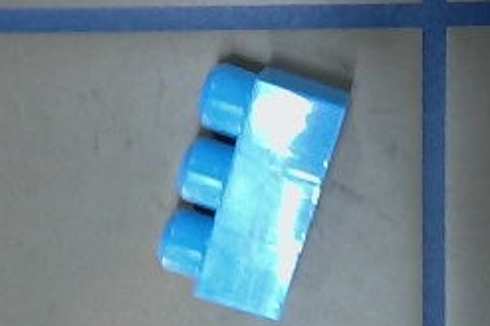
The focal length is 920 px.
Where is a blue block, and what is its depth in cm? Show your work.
Position in the image: (276, 120)
Opposite edges: (210, 300), (284, 72)
Size in the image = sqrt((284 - 210)^2 + (300 - 72)^2) = 240 px
Actual size: about 10.0 cm
Distance from the camera = focal length * actual size / size in the image = 920 * 10.0 / 240 = 38.3 cm
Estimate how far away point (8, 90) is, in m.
0.39
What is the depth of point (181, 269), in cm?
38.5
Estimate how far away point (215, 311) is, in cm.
41.7
